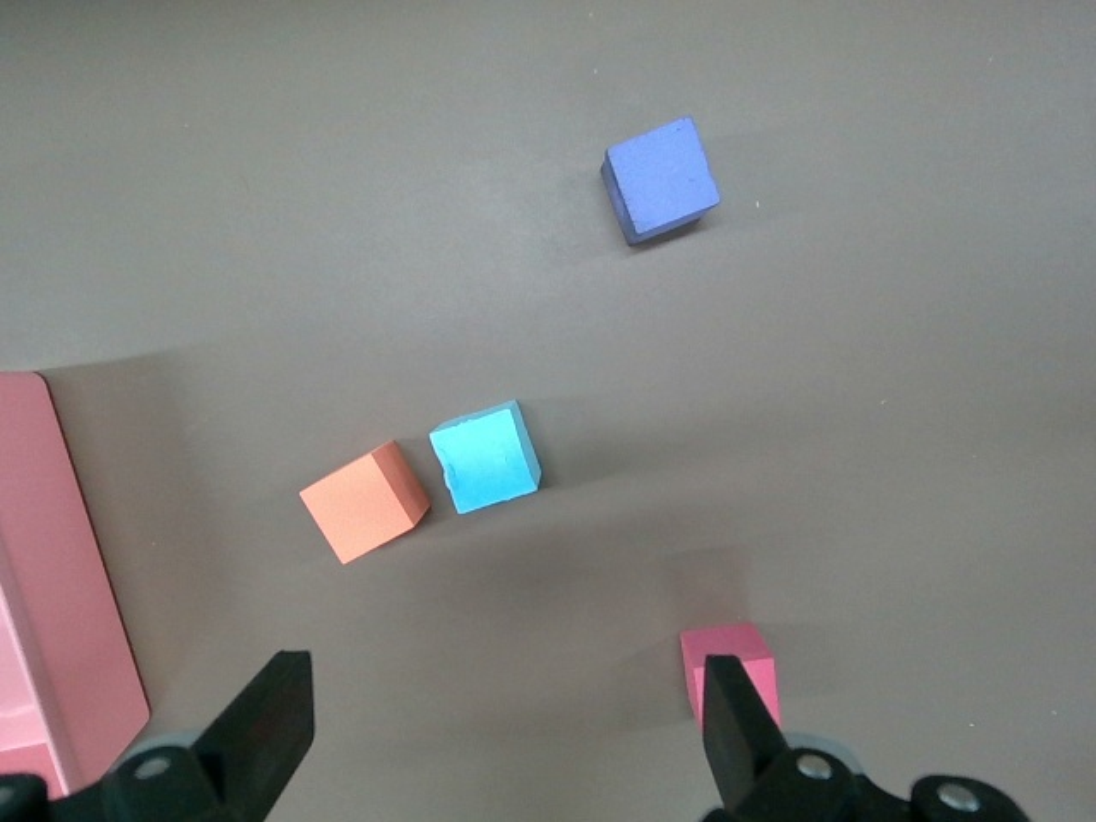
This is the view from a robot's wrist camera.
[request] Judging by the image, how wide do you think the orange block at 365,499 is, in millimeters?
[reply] approximately 80 mm
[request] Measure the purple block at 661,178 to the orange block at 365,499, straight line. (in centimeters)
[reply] approximately 29.2 cm
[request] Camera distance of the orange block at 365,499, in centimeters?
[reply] approximately 45.8 cm
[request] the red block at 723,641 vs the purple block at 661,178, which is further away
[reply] the red block
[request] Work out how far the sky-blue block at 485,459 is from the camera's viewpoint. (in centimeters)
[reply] approximately 45.1 cm
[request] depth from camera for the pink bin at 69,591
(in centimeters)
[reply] approximately 48.2 cm
